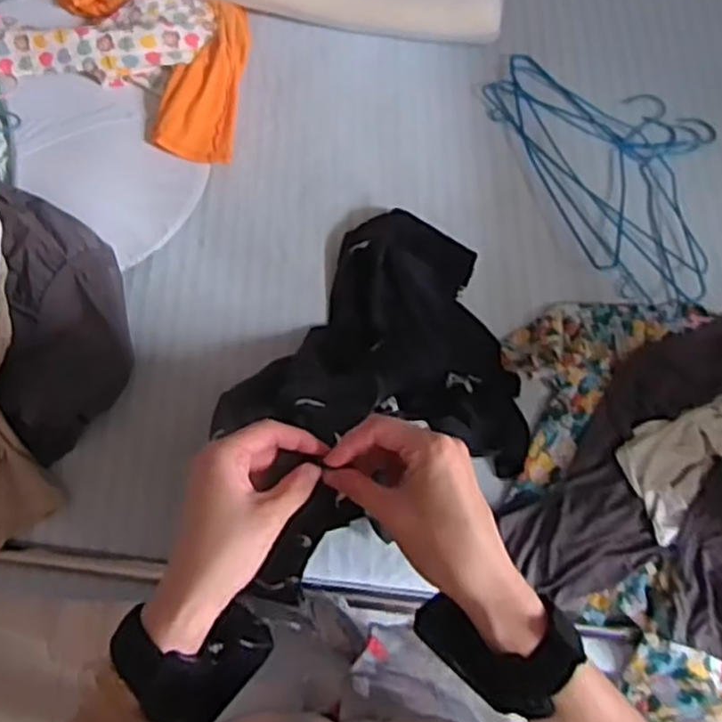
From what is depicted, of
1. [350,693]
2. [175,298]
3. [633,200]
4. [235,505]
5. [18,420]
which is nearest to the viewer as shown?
[235,505]

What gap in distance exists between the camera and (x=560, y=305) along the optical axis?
0.977 metres

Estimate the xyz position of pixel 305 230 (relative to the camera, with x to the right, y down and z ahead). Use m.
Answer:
(-0.080, -0.189, 0.977)

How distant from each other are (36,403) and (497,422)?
557mm

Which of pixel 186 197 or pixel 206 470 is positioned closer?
pixel 206 470

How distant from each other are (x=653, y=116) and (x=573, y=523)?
61.0 cm

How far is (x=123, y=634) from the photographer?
0.421 m

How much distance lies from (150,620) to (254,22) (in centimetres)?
94.5

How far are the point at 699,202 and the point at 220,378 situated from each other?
71.2 centimetres

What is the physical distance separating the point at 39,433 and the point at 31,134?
16.55 inches

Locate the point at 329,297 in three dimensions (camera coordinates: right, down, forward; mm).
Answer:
(-46, -91, 960)

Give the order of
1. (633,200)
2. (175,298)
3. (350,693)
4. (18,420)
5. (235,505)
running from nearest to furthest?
(235,505) < (350,693) < (18,420) < (175,298) < (633,200)

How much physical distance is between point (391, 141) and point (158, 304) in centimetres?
42.7

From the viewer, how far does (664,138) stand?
1069 millimetres

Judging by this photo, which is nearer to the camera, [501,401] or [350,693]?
[350,693]

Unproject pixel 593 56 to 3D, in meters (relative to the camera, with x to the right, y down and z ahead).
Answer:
(0.366, -0.487, 1.100)

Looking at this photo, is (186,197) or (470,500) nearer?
(470,500)

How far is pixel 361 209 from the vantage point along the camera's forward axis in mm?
998

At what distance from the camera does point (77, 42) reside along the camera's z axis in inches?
35.55

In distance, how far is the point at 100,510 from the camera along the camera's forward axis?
2.839ft

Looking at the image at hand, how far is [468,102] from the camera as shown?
1060 millimetres

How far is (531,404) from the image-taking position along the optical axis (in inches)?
37.32

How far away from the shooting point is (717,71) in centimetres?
111.7
